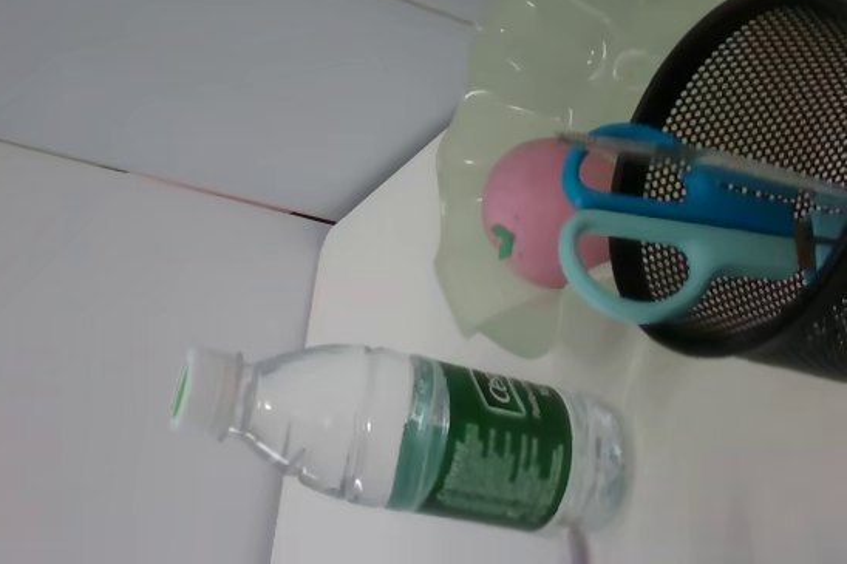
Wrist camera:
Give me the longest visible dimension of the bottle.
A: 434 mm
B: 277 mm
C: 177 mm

C

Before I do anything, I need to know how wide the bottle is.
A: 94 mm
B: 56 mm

B

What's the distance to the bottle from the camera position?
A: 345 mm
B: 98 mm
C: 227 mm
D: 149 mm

A

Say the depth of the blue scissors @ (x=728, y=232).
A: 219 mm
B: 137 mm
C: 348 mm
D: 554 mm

A

